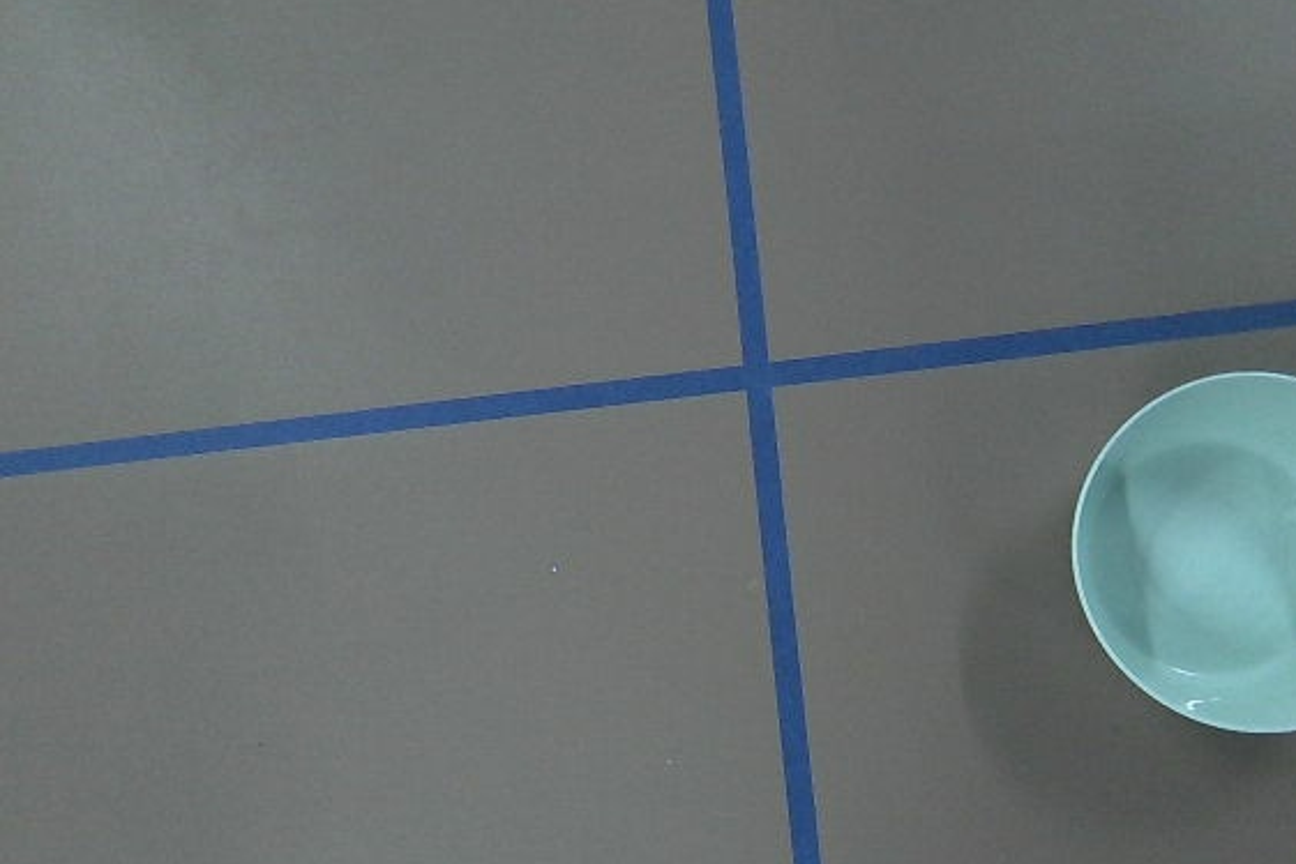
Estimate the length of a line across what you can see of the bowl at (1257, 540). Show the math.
Physical size ≈ 12.6 cm
Opposite edges: (1257, 374), (1257, 731)
Size in the image = 731 - 374 = 357 px
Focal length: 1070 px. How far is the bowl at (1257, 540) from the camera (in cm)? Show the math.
Depth = focal length · physical size / size in the image = 1070 · 12.6 / 357 = 37.8 cm
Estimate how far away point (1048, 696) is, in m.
0.399
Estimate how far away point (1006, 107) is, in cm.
41.9
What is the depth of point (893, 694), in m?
0.402
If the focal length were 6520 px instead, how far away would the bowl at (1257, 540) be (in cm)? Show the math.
Depth = focal length · physical size / size in the image = 6520 · 12.6 / 357 = 230.1 cm
